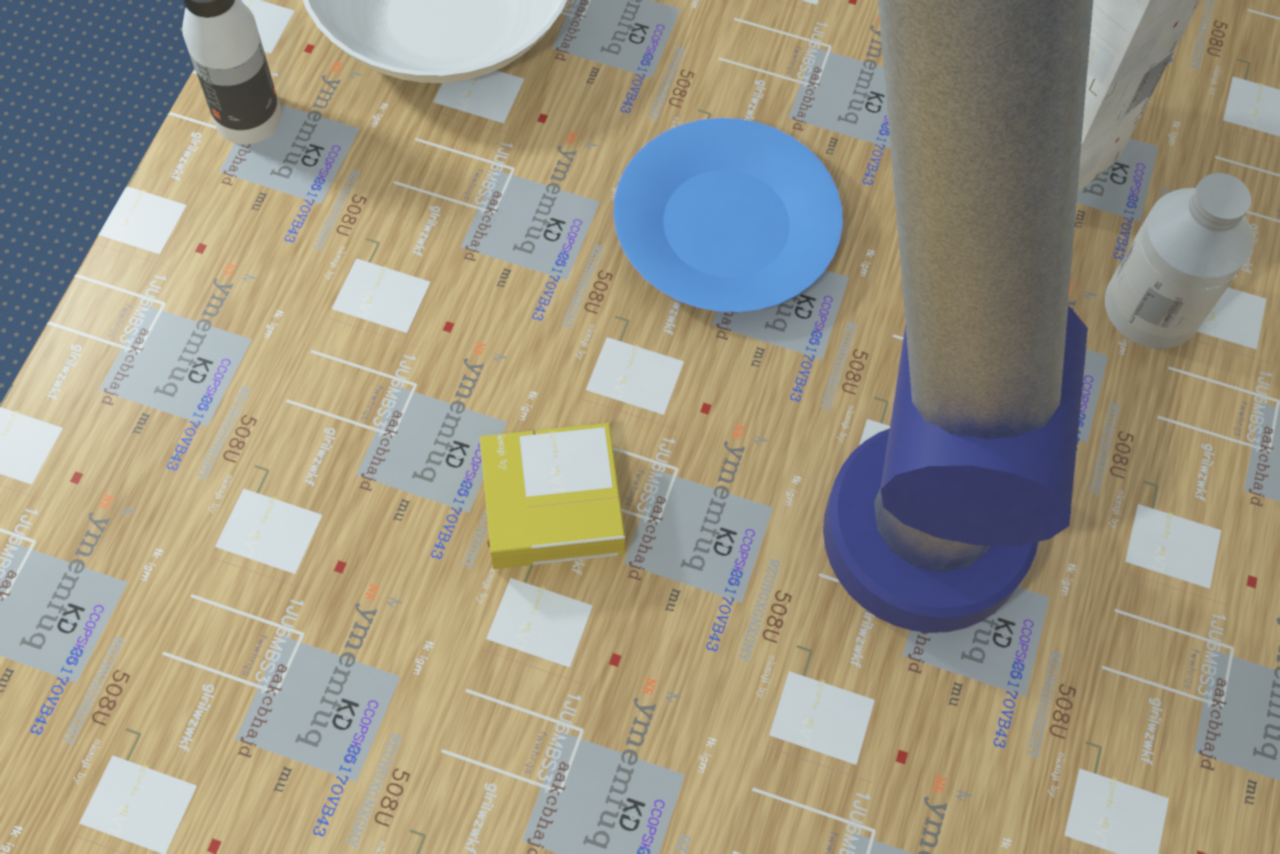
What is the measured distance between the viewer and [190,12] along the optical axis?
923 mm

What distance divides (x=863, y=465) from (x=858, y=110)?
272 mm

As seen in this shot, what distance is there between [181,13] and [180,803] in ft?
4.671

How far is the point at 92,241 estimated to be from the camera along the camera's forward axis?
1872mm

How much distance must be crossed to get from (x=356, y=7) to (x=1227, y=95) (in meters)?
0.578

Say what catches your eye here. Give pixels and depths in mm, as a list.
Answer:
- bottle [1181, 262]: 897 mm

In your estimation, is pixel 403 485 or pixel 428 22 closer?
pixel 403 485

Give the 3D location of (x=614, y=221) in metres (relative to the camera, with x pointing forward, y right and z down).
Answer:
(0.982, -0.016, -0.126)

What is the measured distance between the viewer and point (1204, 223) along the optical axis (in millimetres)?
880

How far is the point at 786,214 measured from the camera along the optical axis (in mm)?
1002

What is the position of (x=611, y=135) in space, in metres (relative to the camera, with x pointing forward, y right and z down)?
(1.029, -0.018, -0.188)

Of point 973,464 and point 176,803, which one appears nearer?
point 973,464

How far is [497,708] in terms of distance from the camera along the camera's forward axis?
2.839 ft

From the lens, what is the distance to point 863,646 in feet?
2.908

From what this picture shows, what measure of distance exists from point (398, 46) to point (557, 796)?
0.503 m

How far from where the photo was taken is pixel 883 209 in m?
1.011

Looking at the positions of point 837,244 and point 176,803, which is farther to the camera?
point 837,244

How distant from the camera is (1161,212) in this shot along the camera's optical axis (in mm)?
907
